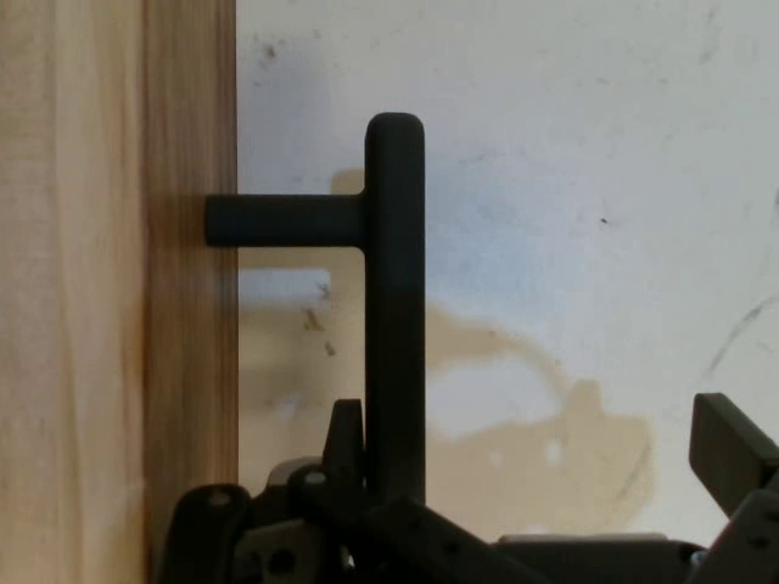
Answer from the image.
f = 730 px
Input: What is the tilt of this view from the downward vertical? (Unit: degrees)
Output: 1
